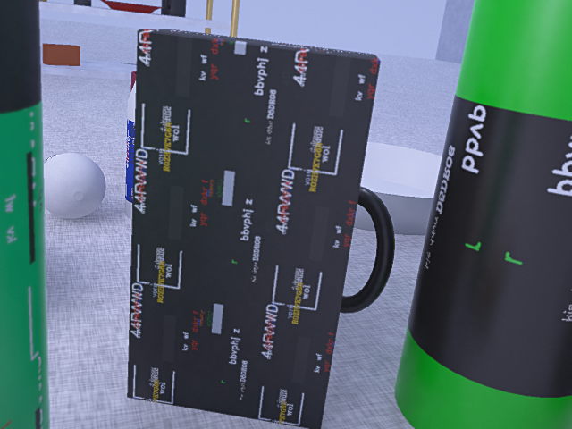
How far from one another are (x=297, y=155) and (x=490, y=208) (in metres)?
0.080

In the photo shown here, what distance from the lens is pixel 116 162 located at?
0.664 metres

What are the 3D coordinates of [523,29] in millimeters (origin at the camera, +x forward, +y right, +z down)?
(207, 87, -68)

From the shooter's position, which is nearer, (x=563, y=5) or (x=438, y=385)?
(x=563, y=5)

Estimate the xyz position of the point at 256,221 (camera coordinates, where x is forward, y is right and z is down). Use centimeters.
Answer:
(23.3, -1.2, 0.3)

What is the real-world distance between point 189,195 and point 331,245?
62 millimetres

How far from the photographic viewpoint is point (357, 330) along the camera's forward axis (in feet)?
1.164

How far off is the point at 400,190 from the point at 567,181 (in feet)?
1.523

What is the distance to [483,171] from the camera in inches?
8.90

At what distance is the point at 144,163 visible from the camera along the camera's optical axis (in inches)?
9.10

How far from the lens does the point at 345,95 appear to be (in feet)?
0.701

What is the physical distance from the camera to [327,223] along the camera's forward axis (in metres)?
0.230

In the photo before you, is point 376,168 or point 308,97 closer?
point 308,97

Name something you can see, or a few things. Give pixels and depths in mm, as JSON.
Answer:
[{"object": "box", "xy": [242, 220], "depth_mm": 234}]

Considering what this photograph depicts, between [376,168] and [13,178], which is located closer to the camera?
[13,178]

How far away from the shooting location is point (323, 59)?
21.1cm

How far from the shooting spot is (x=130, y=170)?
0.481m

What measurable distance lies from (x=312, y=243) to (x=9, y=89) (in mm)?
135
